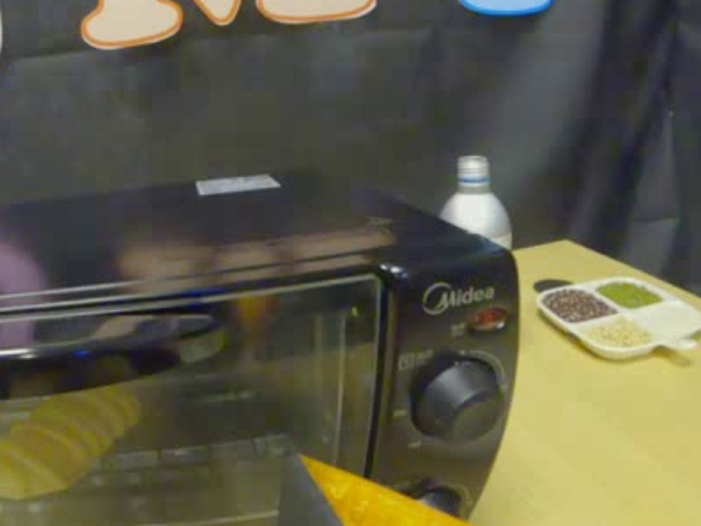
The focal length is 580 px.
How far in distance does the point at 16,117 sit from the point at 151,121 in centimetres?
16.2

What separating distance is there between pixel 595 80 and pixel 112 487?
0.85m

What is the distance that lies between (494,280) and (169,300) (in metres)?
0.11

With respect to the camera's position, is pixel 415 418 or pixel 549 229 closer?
pixel 415 418

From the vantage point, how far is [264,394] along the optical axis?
18.1cm

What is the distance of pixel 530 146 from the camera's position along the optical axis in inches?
30.52

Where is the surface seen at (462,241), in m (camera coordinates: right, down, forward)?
(0.041, -0.008, 0.205)

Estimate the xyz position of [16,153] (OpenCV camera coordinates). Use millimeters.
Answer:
(-381, -150, 583)

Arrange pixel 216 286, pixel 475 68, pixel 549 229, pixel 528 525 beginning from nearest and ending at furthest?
pixel 216 286
pixel 528 525
pixel 475 68
pixel 549 229

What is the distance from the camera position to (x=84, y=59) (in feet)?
1.86

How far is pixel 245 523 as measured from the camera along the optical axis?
207 millimetres

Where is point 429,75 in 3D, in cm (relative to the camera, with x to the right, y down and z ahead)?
(11.3, -26.1, 69.5)

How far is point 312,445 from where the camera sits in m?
0.20

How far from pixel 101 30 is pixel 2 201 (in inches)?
10.49

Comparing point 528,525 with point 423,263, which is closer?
point 423,263

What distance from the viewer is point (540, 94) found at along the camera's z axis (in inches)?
29.68

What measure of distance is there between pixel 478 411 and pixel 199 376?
100mm

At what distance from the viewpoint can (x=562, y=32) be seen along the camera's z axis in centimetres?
73.2

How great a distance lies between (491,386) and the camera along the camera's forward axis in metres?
0.20

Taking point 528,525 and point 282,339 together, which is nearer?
point 282,339

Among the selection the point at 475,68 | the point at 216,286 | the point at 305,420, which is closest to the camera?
the point at 216,286

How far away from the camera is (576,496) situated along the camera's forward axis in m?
0.33
